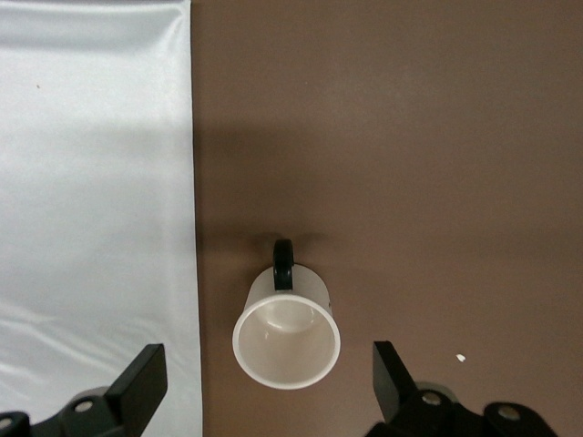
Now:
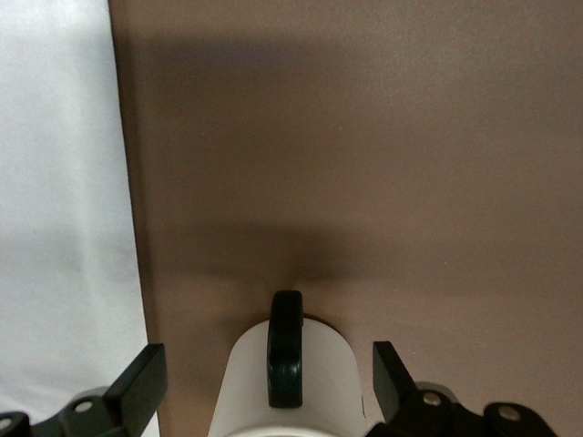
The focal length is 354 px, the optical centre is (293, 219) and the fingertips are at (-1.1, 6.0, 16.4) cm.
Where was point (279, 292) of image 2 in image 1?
[278, 240]
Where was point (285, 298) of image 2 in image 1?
[281, 242]
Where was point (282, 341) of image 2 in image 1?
[282, 257]
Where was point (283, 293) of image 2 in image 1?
[280, 240]
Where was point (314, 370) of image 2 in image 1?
[300, 282]
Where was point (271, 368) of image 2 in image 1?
[276, 272]
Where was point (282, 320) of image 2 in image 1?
[281, 251]
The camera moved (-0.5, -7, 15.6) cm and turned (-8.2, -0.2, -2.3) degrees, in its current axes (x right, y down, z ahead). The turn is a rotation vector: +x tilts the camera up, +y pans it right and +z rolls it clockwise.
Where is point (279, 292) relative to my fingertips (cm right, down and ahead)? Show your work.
In image 1: (278, 240)
Lens distortion: small
Without the rotation = (278, 240) rotated by (8.2, 0.2, 2.3) degrees = (279, 189)
Parallax in y = 189 - 292 = -103 px
Pixels from centre = 189 - 219 = -30 px
Depth = (focal length · move down - pixels from centre · move ahead) / parallax = (354 · (-7) - (-30) · 15.6) / (-103) = (-2478 - (-468)) / (-103) = -2010 / (-103) = 19.5 cm
Right of the camera = (x - centre x) · depth / focal length = (279 - 293) · 19.5 / 354 = -0.8 cm
Down from the camera = (y - centre y) · depth / focal length = (292 - 219) · 19.5 / 354 = 4.0 cm
From the fingertips = (right, down, depth) - fingertips = (-0.8, 4.0, 19.5) - (-1.1, 6.0, 16.4) = (0.3, -2.0, 3.1) cm
Is that point where the fingertips would close? no
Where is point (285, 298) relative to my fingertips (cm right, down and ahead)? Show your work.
In image 1: (281, 242)
Lens distortion: small
Without the rotation = (281, 242) rotated by (8.2, 0.2, 2.3) degrees = (282, 191)
Parallax in y = 191 - 298 = -107 px
Pixels from centre = 191 - 219 = -28 px
Depth = (focal length · move down - pixels from centre · move ahead) / parallax = (354 · (-7) - (-28) · 15.6) / (-107) = (-2478 - (-436.8)) / (-107) = -2041.2 / (-107) = 19.1 cm
Right of the camera = (x - centre x) · depth / focal length = (285 - 293) · 19.1 / 354 = -0.4 cm
Down from the camera = (y - centre y) · depth / focal length = (298 - 219) · 19.1 / 354 = 4.3 cm
From the fingertips = (right, down, depth) - fingertips = (-0.4, 4.3, 19.1) - (-1.1, 6.0, 16.4) = (0.7, -1.7, 2.7) cm
Is that point where the fingertips would close? no
